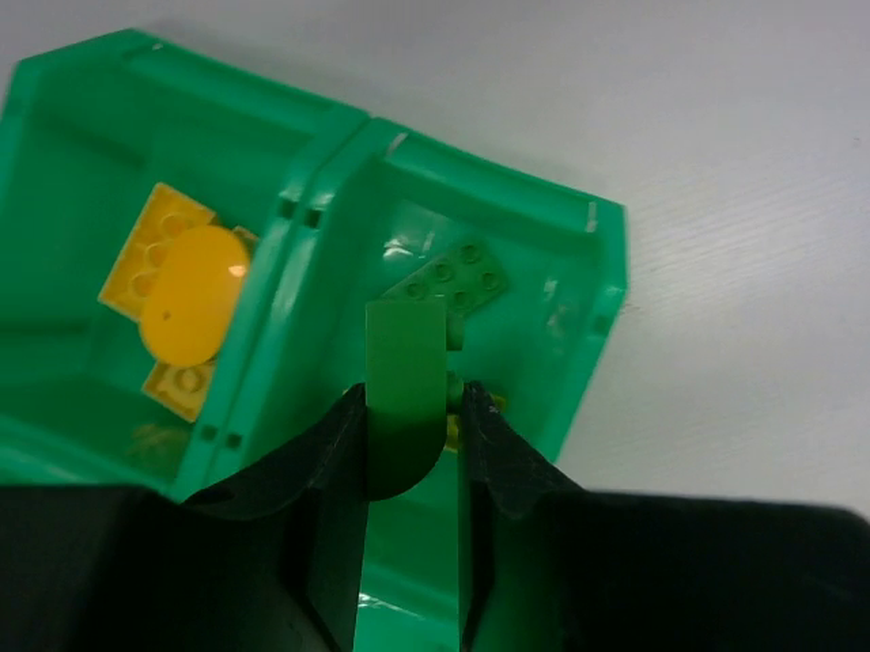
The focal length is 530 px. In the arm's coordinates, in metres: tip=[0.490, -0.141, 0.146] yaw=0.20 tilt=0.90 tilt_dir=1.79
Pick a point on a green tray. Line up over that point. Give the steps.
Green tray: pixel (116, 114)
Going straight down, the gripper lands at: (410, 394)
Offset right in the picture: about -0.137 m
Offset up in the picture: about 0.115 m
Picture right, in the arm's axes = (cos(yaw), sin(yaw)) = (cos(0.20), sin(0.20)) = (0.980, 0.199)
Picture up, in the arm's axes = (-sin(yaw), cos(yaw)) = (-0.199, 0.980)
Move = offset right * picture right + offset up * picture up = -0.137 * (0.980, 0.199) + 0.115 * (-0.199, 0.980) = (-0.157, 0.085) m
New position = tip + move = (0.490, -0.141) + (-0.157, 0.085) = (0.333, -0.056) m
Length of the move = sqrt((-0.157)^2 + 0.085^2) = 0.179 m
Lined up already (within 0.02 m)? 0.179 >= 0.02, so no
